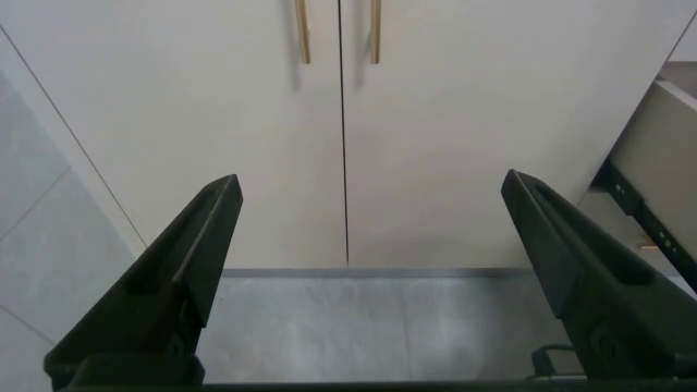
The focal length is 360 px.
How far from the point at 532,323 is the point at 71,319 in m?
0.826

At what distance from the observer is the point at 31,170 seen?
460 millimetres

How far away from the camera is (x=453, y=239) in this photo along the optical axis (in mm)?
632

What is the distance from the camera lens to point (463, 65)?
41.3 centimetres

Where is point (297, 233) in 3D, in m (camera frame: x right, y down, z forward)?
(-0.087, 0.057, 0.614)

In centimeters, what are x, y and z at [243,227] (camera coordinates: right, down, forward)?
(-17.8, 4.5, 60.2)

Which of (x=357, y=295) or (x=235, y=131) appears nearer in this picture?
(x=235, y=131)

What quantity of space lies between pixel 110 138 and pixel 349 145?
1.071 feet

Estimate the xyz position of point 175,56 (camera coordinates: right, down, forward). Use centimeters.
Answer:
(-19.7, -16.6, 40.1)

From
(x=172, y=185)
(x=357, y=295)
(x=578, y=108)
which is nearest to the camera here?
(x=578, y=108)

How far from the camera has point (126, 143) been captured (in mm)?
484

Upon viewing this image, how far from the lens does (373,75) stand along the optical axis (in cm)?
41.9

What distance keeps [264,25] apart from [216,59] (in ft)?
0.233

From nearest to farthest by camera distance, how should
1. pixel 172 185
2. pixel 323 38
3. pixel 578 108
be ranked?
pixel 323 38
pixel 578 108
pixel 172 185

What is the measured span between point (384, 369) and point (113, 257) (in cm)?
53.0

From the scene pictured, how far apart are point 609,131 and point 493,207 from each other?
0.619ft

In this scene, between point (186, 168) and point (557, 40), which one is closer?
point (557, 40)

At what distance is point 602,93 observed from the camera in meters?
0.440

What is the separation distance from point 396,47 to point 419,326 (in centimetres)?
53.9

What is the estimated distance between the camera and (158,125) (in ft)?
1.524

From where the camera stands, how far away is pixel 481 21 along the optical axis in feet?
1.241

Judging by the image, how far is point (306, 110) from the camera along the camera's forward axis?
45.0 centimetres

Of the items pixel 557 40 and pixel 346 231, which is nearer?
pixel 557 40
